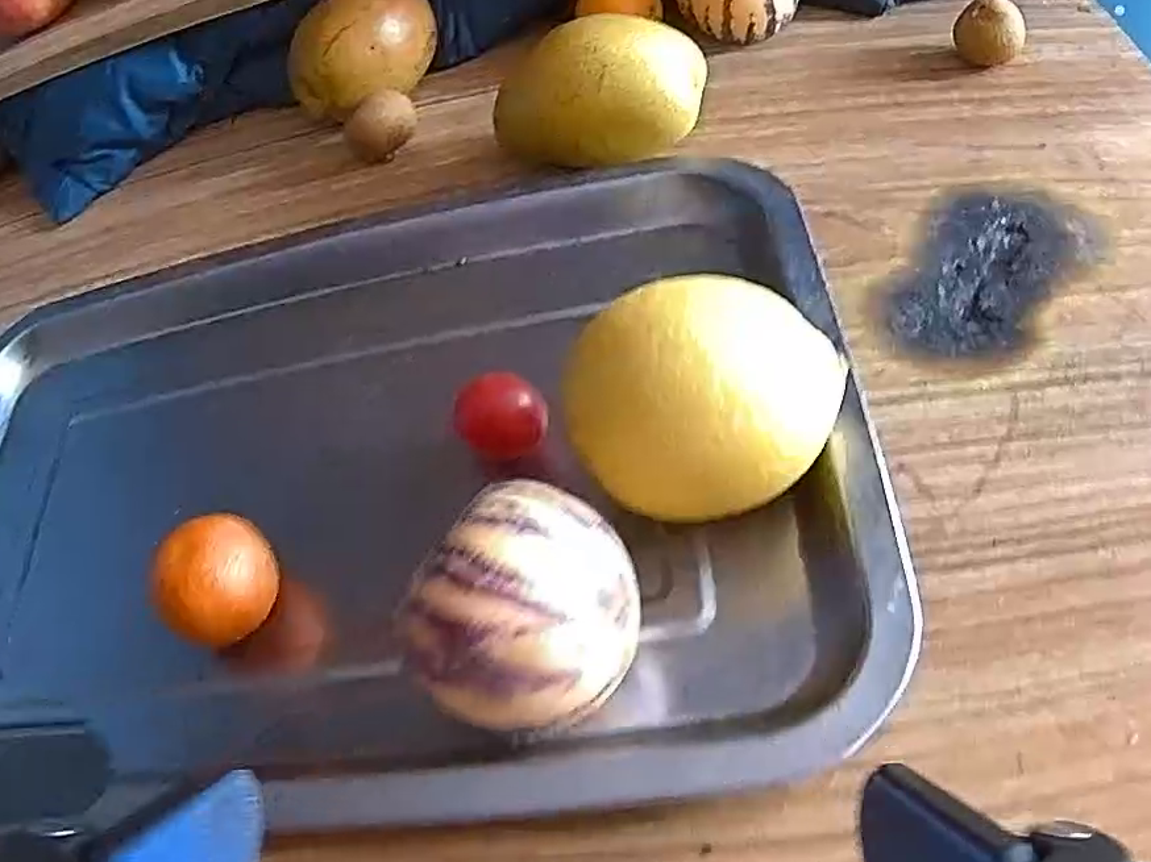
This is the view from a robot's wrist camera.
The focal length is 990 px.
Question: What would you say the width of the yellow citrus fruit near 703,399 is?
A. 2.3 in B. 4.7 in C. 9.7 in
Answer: A.

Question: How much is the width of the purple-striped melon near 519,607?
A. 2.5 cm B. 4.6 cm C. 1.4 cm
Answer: B.

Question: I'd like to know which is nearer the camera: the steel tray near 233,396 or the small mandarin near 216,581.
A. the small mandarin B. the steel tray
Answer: A.

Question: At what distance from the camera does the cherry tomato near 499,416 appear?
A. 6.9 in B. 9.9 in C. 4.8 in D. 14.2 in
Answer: B.

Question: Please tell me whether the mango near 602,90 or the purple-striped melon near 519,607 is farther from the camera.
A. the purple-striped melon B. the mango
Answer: B.

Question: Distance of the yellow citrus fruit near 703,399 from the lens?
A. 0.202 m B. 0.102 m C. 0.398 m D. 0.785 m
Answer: A.

